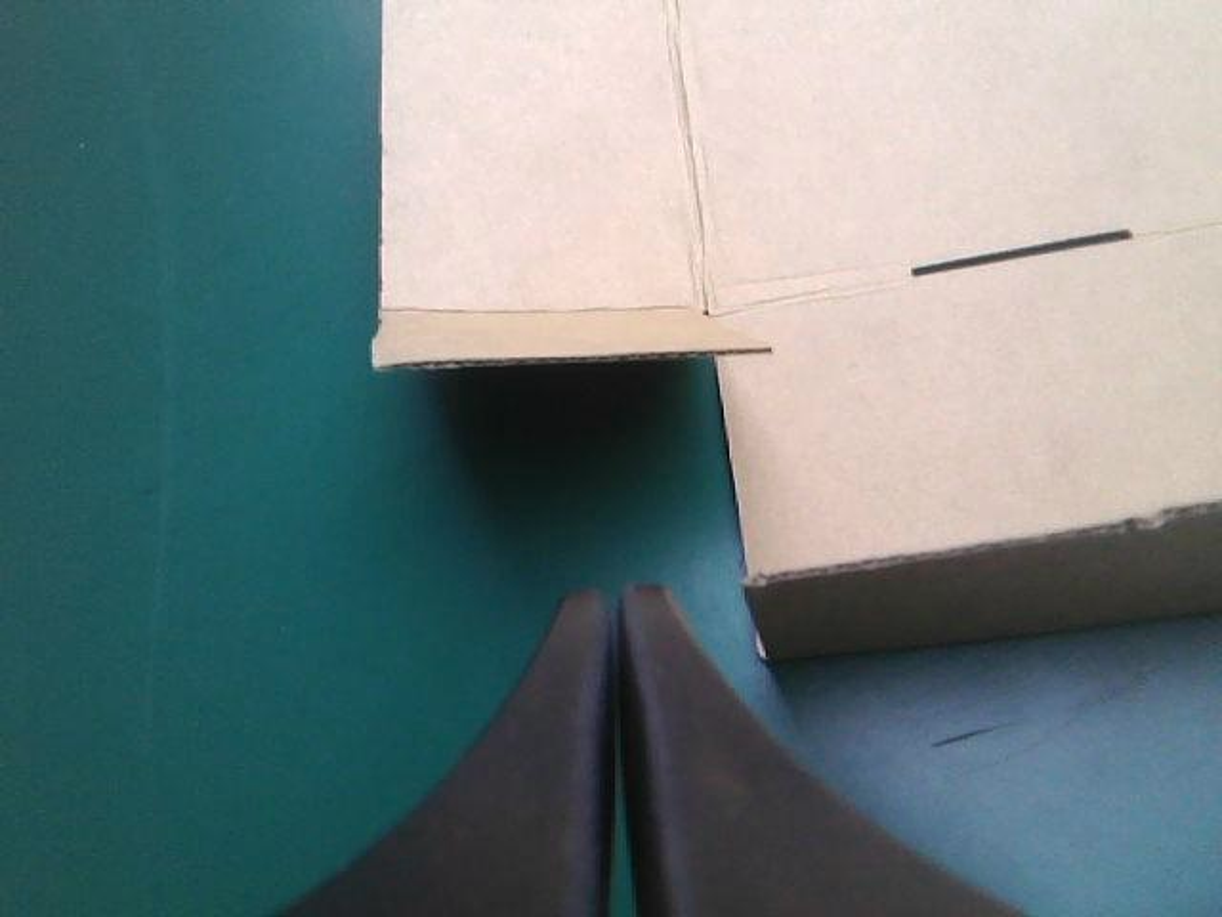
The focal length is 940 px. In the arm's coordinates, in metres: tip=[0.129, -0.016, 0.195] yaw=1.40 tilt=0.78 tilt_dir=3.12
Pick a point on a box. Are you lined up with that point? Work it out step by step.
Box: pixel (948, 205)
Spot straight below the gripper: (695, 736)
Error right in the picture ~ 0.084 m
Error up in the picture ~ 0.144 m
Picture right, in the arm's axes = (cos(yaw), sin(yaw)) = (cos(1.40), sin(1.40)) = (0.170, 0.985)
Picture up, in the arm's axes = (-sin(yaw), cos(yaw)) = (-0.985, 0.170)
Move = error right * picture right + error up * picture up = 0.084 * (0.170, 0.985) + 0.144 * (-0.985, 0.170) = (-0.128, 0.107) m
New position = tip + move = (0.129, -0.016) + (-0.128, 0.107) = (0.001, 0.091) m
Distance to move = sqrt((-0.128)**2 + 0.107**2) = 0.167 m
Lined up (within 0.02 m)? 0.167 >= 0.02, so no
